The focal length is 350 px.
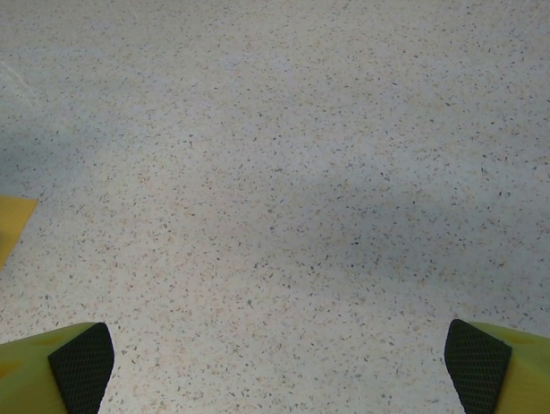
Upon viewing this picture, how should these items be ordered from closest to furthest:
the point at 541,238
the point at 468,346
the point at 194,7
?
the point at 468,346
the point at 541,238
the point at 194,7

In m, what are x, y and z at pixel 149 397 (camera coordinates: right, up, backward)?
(-0.096, -0.146, -0.265)

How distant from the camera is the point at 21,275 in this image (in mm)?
330

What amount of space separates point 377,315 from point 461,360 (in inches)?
7.55

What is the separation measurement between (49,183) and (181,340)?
0.235 meters

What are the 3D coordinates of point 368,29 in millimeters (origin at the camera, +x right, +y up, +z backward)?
(112, 211, -415)

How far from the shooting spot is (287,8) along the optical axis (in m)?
0.454

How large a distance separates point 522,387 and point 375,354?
20.7cm

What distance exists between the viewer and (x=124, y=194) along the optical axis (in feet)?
1.167

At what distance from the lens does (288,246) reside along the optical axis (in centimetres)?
30.5

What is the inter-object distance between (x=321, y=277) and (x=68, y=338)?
0.753 feet

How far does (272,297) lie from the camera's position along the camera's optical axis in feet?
0.943

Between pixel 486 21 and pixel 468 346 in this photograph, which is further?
pixel 486 21

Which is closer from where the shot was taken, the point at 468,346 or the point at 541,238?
the point at 468,346

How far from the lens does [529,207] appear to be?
0.290m

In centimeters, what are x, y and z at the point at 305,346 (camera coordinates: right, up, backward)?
(2.3, -10.7, -26.7)

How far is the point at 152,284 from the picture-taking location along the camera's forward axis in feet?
1.007

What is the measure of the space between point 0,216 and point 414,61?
475 millimetres

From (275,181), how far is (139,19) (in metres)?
0.343

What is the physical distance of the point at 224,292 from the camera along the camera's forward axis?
29.5 centimetres

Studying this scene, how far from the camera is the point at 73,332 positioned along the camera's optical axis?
8.1 centimetres

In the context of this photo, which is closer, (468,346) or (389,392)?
(468,346)

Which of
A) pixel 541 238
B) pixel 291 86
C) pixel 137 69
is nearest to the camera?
pixel 541 238
